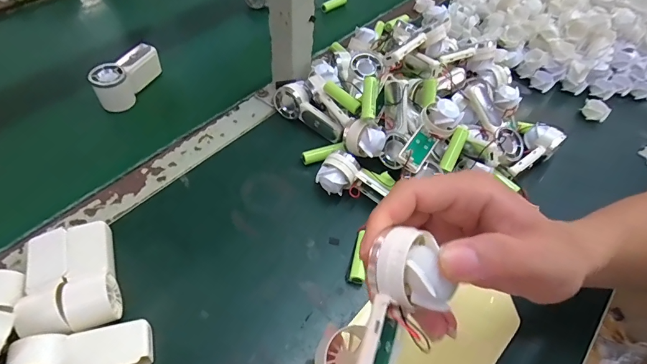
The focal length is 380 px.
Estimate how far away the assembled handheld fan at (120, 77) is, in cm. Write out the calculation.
Endpoints: (96, 95), (160, 62)
True size ≈ 9.2 cm
Size in the image = √((160 − 96)² + (95 − 62)²) = 72 px
Distance = focal length × true size / size in the image = 380 × 9.2 / 72 = 48.6 cm
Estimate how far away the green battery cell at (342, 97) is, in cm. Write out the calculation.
Endpoints: (324, 84), (358, 109)
True size ≈ 4.7 cm
Size in the image = √((358 − 324)² + (109 − 84)²) = 42 px
Distance = focal length × true size / size in the image = 380 × 4.7 / 42 = 42.5 cm
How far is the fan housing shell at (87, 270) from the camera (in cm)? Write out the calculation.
Endpoints: (80, 225), (96, 327)
True size ≈ 8.7 cm
Size in the image = √((96 − 80)² + (327 − 225)²) = 103 px
Distance = focal length × true size / size in the image = 380 × 8.7 / 103 = 32.1 cm
